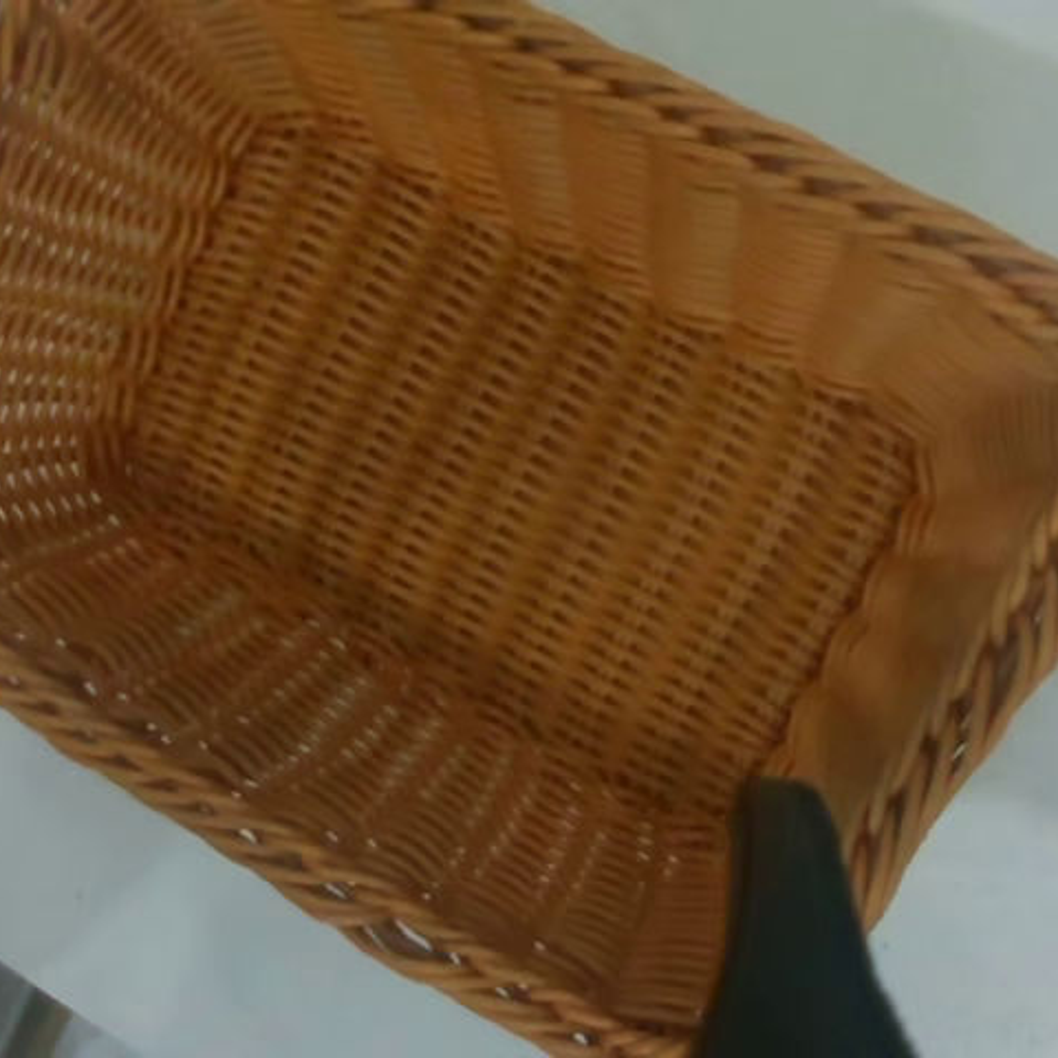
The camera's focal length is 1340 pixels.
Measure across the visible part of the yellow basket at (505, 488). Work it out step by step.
Actual span: about 20.7 cm
Edges: (251, 866), (648, 62)
Span in pixels = sqrt((648 - 251)^2 + (866 - 62)^2) = 897 px
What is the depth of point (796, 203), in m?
0.288
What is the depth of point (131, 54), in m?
0.358
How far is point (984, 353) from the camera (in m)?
0.292
